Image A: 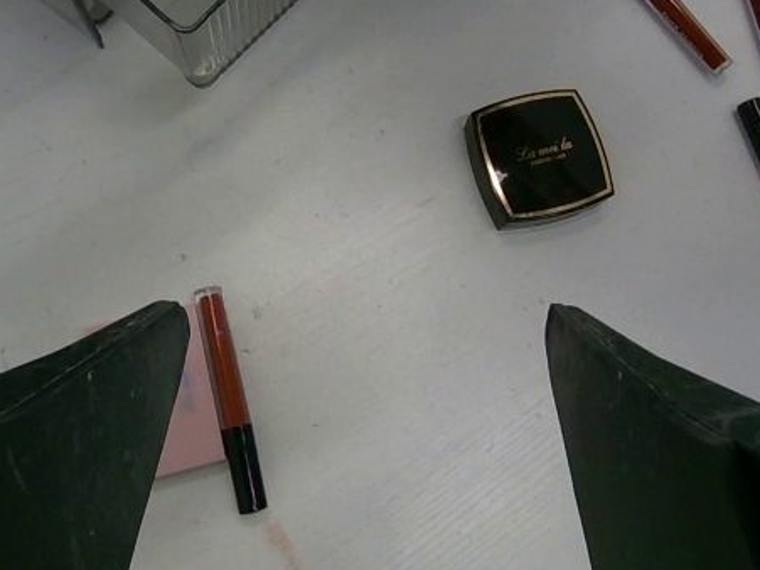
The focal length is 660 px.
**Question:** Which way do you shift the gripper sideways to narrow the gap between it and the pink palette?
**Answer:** Left

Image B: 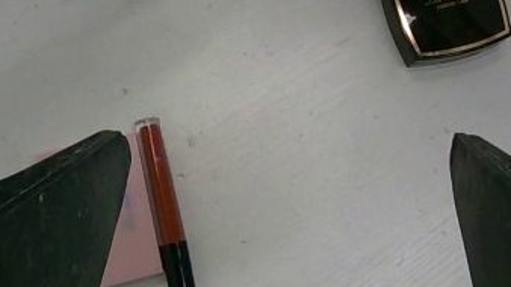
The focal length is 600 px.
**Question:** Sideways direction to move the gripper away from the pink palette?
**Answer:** Right

